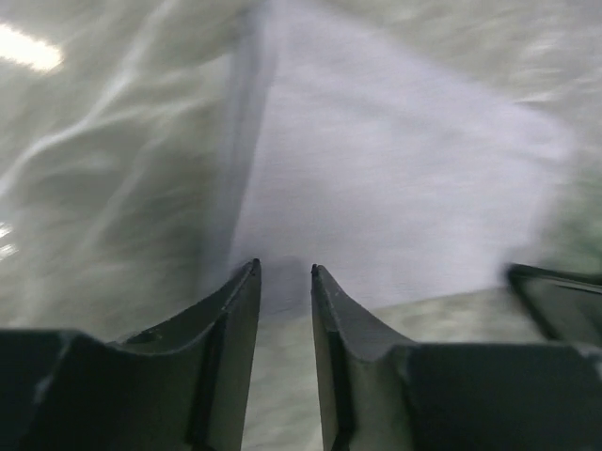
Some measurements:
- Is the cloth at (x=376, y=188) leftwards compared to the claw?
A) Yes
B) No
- B
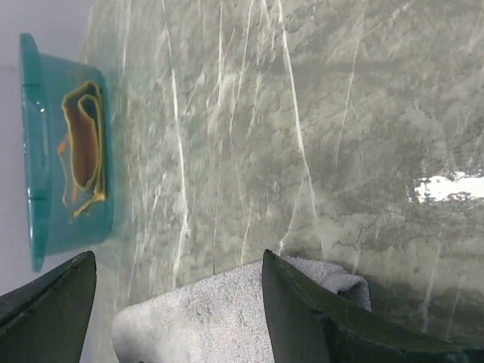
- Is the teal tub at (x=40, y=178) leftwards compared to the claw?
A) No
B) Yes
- B
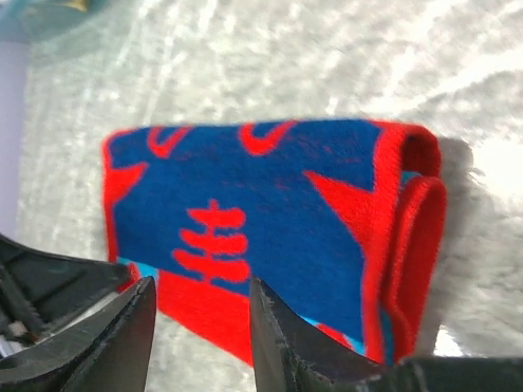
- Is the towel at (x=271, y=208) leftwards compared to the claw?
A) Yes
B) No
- B
